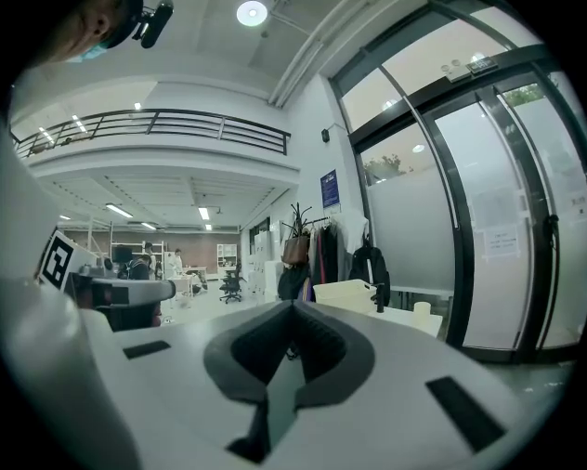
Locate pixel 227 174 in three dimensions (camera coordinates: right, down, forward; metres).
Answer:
(-0.990, -0.909, 1.880)

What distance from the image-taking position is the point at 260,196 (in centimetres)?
350.1

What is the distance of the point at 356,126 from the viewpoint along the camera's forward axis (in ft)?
5.450

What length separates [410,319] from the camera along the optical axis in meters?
0.541

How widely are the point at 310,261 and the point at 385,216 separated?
1.009 meters

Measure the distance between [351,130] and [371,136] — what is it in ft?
1.382

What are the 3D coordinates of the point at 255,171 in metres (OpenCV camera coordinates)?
(-0.587, -0.996, 2.041)

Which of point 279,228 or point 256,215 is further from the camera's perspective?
point 256,215

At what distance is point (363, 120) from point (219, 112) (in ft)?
8.386

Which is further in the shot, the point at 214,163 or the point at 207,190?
the point at 207,190

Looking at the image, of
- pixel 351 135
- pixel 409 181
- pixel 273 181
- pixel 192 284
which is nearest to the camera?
pixel 409 181

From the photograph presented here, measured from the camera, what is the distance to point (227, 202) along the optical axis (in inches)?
139.85

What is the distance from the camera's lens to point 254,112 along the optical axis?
2391 mm

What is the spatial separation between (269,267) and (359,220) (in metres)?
1.584

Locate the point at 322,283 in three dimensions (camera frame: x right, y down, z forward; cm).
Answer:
(28.7, 47.9, 132.2)

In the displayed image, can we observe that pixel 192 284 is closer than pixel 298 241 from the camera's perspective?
No

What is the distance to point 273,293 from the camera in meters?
2.093

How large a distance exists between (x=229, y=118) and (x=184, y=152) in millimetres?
1204

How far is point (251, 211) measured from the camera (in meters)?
4.540

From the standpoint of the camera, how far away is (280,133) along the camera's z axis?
258.1 centimetres

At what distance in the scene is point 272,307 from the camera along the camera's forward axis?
9.7 centimetres

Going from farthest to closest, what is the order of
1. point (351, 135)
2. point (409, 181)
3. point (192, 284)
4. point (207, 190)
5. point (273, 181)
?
point (192, 284)
point (207, 190)
point (273, 181)
point (351, 135)
point (409, 181)

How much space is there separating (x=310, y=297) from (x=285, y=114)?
3.923 meters
